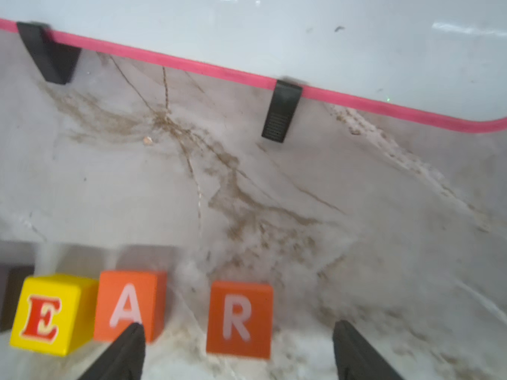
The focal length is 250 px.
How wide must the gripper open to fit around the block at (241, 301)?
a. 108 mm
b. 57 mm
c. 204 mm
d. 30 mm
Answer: d.
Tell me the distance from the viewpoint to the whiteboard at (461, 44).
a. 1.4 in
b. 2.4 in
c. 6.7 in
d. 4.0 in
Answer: d.
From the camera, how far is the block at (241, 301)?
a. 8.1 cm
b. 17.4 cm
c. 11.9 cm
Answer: c.
